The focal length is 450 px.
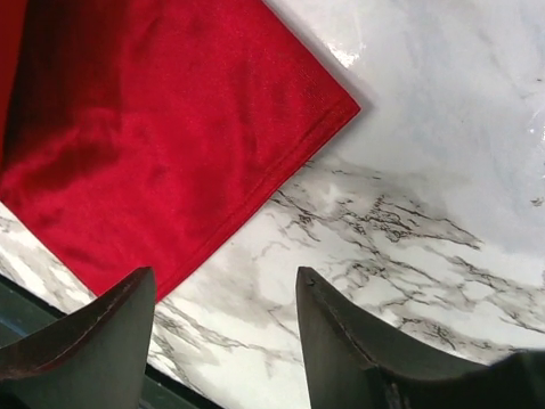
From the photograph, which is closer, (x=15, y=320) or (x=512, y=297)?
(x=512, y=297)

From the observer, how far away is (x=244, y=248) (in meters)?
0.22

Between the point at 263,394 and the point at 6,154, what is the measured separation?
22.0 cm

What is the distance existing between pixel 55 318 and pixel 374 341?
1.174 feet

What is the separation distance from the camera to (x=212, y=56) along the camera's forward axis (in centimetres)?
17.0

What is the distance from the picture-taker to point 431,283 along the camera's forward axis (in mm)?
181

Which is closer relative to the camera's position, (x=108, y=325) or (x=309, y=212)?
(x=108, y=325)

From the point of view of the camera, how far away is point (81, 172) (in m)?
0.24

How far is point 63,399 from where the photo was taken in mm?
66

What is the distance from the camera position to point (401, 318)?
7.74 inches

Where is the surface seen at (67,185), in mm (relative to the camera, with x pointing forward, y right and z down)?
(254, -120, -11)

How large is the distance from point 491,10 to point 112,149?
0.562ft

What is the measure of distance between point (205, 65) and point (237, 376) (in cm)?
19.5

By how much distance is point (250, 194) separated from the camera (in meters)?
0.20

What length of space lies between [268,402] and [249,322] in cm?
6.9

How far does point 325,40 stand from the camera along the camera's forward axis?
0.495 feet

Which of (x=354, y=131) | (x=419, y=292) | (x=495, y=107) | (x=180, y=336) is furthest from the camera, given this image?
(x=180, y=336)

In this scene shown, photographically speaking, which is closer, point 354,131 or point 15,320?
point 354,131

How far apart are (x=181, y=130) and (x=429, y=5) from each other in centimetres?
10.8

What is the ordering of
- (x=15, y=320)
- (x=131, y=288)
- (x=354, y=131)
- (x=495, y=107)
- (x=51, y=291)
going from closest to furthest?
(x=131, y=288)
(x=495, y=107)
(x=354, y=131)
(x=51, y=291)
(x=15, y=320)

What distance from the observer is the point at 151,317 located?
132 mm

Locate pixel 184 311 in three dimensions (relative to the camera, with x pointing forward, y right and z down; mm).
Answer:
(270, -54, 66)

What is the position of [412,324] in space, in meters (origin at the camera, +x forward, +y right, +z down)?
(0.196, 0.060, 0.052)
